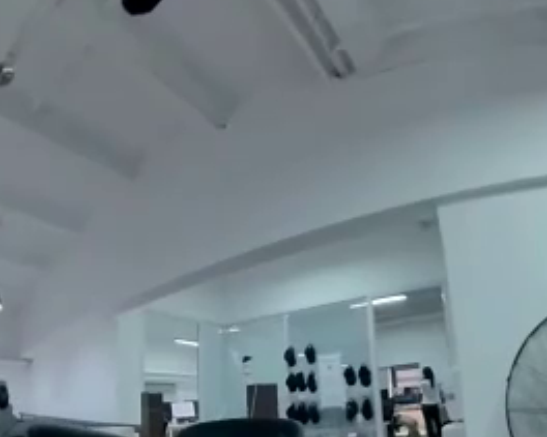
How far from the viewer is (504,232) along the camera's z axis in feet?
4.16

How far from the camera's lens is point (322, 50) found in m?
2.31

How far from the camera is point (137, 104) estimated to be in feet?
10.36

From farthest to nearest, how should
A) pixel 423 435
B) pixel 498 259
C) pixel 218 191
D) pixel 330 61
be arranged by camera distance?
1. pixel 423 435
2. pixel 218 191
3. pixel 330 61
4. pixel 498 259

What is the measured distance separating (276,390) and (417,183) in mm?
1561

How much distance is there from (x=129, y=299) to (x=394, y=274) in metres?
2.90

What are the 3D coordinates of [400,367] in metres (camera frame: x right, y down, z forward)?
(1.953, 2.311, 4.282)

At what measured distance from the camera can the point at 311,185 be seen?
6.974 feet

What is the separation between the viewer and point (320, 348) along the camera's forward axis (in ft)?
12.26

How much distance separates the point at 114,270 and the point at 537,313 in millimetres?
3870

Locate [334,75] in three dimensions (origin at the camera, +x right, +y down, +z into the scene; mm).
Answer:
(406, -1107, 2468)

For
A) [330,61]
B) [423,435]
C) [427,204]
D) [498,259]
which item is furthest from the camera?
[423,435]

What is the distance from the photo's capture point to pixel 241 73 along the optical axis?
9.117ft

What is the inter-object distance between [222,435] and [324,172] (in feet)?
5.84

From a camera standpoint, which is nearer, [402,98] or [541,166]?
[541,166]

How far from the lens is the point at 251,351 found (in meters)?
4.43

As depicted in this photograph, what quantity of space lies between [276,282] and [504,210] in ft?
11.80

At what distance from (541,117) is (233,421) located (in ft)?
6.56

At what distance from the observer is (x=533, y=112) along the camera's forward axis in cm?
142.1

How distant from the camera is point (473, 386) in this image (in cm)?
103.8

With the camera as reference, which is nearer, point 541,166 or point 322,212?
point 541,166

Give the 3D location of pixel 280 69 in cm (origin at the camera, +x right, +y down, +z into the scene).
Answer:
(1.2, -120.1, 267.1)

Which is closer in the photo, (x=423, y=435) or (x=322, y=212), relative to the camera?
(x=322, y=212)
